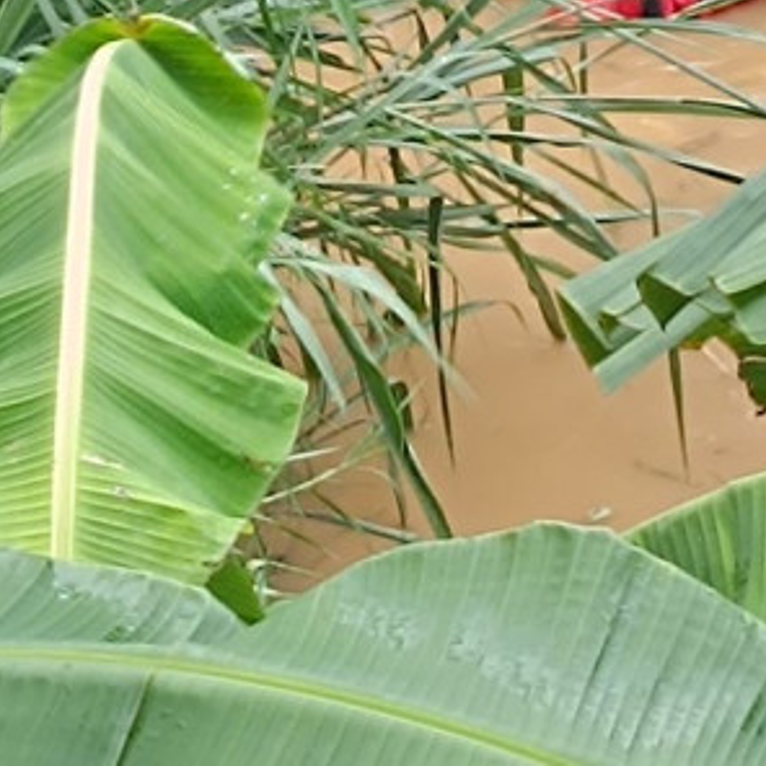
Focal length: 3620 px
- range to the green banana leaf at (94, 314): 14.4 feet
